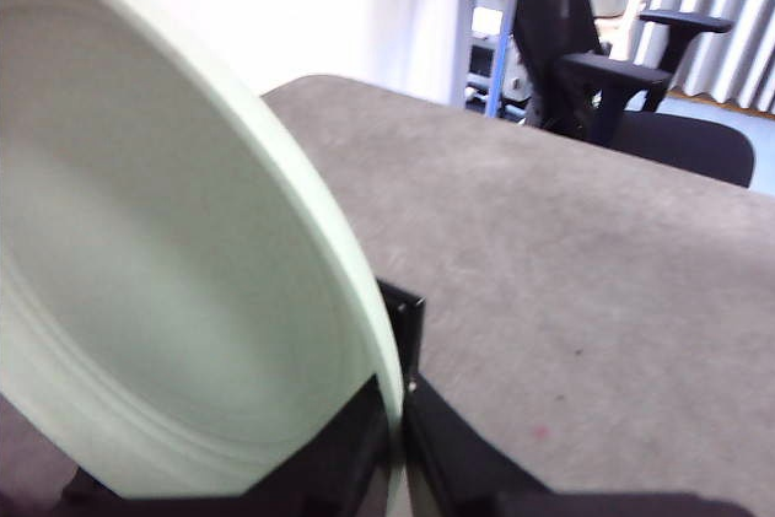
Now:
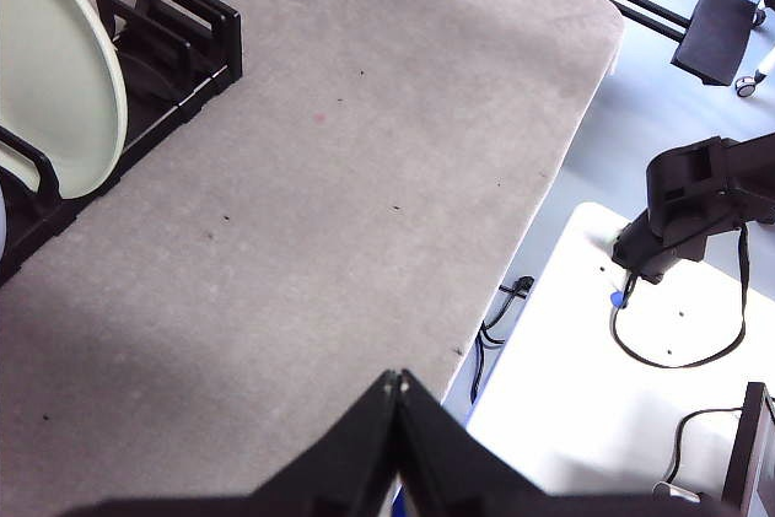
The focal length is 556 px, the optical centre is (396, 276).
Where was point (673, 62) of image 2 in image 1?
out of view
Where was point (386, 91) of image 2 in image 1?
[622, 377]
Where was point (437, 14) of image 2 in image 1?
[648, 262]
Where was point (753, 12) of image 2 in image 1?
out of view
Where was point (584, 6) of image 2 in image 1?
out of view
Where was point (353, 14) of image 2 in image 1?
[541, 275]
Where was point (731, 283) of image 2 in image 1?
out of view
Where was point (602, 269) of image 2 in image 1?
out of view
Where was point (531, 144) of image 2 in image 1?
out of view
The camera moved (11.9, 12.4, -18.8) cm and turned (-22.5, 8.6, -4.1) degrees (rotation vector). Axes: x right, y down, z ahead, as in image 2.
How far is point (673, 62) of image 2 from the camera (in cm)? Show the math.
Match in image 1: out of view, so can't triangulate
Estimated depth ≈ 135.7 cm
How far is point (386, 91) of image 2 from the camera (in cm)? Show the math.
Match in image 1: (622, 377)
Lens distortion: small
With the camera's turn undone = (622, 377) rotated by (22.5, -8.6, 4.1) degrees = (530, 168)
Parallax in x = 530 - 386 = 144 px
Pixels from centre = 530 - 396 = 134 px
Depth = (focal length · move right - pixels from centre · move ahead) / parallax = (556 · 11.9 - 134 · (-18.8)) / 144 = (6616.4 - (-2519.2)) / 144 = 9135.6 / 144 = 63.4 cm
